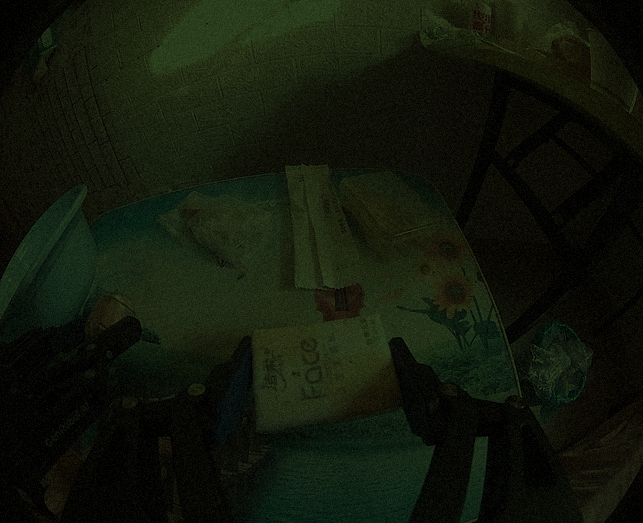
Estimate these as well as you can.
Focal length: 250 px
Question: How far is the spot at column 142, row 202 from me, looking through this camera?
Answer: 30.2 centimetres.

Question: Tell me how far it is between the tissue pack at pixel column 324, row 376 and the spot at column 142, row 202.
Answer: 38.8 centimetres.

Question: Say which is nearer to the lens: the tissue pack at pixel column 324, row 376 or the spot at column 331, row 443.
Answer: The tissue pack at pixel column 324, row 376.

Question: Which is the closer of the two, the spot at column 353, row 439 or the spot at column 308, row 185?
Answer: The spot at column 353, row 439.

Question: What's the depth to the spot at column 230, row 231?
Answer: 20.1 centimetres.

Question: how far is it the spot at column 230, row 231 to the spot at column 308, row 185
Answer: 9.4 centimetres.

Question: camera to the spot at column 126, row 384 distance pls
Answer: 13.4 centimetres.

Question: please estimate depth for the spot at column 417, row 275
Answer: 18.5 centimetres.

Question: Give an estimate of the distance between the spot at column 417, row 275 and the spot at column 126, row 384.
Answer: 25.2 centimetres.

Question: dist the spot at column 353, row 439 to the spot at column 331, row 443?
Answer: 1.2 centimetres.

